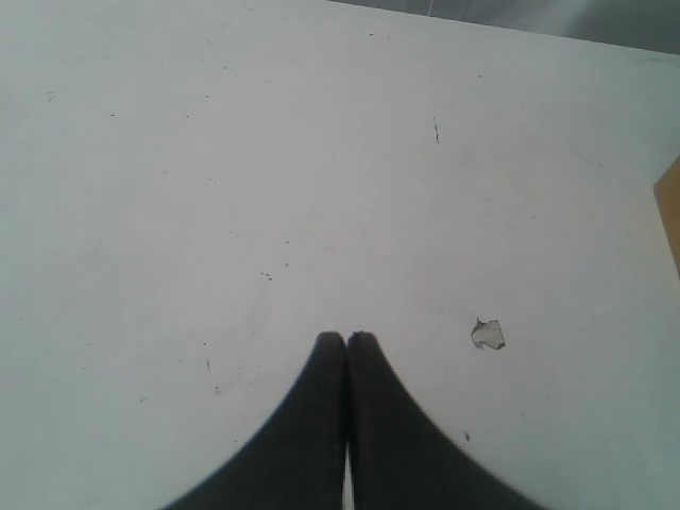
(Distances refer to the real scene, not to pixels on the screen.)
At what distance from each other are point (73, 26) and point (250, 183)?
0.284m

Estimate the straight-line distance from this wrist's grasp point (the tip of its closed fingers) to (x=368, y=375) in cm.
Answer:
2.6

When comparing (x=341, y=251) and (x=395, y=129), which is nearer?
(x=341, y=251)

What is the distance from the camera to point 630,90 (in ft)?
1.930

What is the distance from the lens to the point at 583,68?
24.08 inches

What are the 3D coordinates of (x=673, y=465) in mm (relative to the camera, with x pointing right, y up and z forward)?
(173, -121, 271)

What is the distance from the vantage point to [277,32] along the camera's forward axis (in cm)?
56.6

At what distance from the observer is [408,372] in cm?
28.8

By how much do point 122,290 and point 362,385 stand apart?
0.245 meters

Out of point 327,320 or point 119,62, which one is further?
point 119,62

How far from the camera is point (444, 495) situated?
6.1cm

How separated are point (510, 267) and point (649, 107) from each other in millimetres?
336

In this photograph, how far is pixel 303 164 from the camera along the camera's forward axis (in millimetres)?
410

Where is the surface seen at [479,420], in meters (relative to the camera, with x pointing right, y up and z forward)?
(0.074, -0.098, 0.274)

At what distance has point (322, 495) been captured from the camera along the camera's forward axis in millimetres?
61

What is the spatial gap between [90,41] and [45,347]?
33.9 cm

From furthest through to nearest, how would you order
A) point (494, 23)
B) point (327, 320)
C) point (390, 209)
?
1. point (494, 23)
2. point (390, 209)
3. point (327, 320)

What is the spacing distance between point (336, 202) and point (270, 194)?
0.158 ft

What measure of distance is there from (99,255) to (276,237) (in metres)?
0.108

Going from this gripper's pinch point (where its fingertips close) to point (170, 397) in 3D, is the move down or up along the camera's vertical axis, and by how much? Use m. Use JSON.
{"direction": "down", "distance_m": 0.050}

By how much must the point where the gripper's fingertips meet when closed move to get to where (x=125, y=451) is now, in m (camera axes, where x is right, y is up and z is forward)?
(-0.098, -0.068, 0.120)

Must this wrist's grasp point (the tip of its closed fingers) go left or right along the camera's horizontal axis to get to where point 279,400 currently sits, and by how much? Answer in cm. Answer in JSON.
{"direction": "left", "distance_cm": 3.1}

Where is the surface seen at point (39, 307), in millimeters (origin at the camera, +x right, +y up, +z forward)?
(-161, -41, 285)

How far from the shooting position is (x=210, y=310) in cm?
29.9

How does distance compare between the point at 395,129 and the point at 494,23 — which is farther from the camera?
the point at 494,23

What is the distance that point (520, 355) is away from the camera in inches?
12.13

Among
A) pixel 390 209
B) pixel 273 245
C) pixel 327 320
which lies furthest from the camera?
pixel 390 209
